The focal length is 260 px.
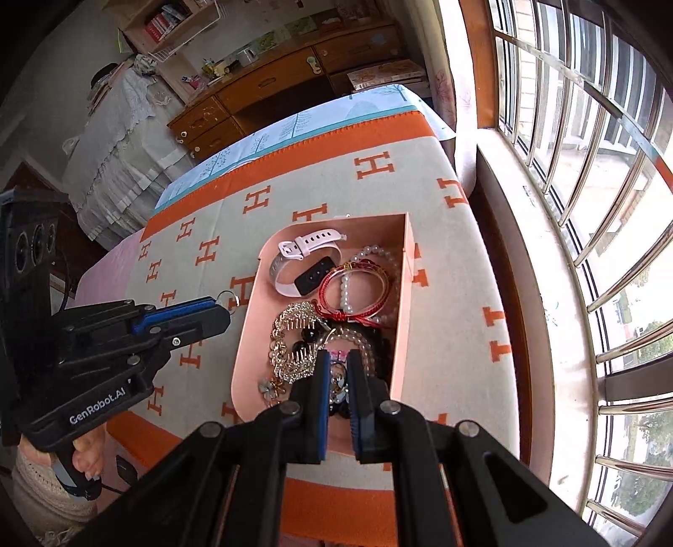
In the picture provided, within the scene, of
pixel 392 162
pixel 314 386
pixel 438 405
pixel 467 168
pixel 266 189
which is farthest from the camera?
pixel 467 168

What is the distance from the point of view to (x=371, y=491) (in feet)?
0.52

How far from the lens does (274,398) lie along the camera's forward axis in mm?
210

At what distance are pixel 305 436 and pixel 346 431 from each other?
126mm

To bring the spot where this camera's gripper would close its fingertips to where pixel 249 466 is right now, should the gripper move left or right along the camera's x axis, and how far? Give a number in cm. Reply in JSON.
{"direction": "left", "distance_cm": 2.4}

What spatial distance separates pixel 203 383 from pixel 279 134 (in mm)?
448

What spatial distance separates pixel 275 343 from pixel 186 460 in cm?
18.1

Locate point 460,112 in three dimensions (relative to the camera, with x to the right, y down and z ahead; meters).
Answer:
(0.338, -0.486, 0.521)

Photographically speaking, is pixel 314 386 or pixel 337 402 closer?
pixel 314 386

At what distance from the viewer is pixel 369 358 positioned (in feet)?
0.65

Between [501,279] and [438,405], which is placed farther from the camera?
[501,279]

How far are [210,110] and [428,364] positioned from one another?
135.0cm

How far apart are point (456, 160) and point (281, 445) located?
0.86 m

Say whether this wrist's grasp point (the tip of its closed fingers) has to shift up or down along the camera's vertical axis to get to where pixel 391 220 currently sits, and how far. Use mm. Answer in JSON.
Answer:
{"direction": "up", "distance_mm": 92}

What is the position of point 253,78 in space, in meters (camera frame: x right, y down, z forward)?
(-0.365, -0.914, 0.787)

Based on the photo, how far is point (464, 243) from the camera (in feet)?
0.69

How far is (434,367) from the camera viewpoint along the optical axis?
0.18 meters

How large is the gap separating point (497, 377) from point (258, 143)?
0.54m

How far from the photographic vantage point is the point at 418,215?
241 millimetres

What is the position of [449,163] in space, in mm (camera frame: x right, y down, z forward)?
(130, -147, 254)

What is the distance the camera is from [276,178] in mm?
355

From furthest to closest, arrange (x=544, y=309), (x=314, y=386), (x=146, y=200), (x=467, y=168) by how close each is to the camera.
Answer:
(x=146, y=200)
(x=467, y=168)
(x=544, y=309)
(x=314, y=386)

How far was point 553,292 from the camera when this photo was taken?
1.463 feet

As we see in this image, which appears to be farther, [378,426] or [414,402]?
[414,402]

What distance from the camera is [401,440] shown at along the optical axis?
0.212 ft

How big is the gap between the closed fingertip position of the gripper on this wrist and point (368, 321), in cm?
6.5

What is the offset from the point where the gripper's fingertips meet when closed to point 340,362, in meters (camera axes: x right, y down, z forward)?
(0.001, 0.022, 0.074)
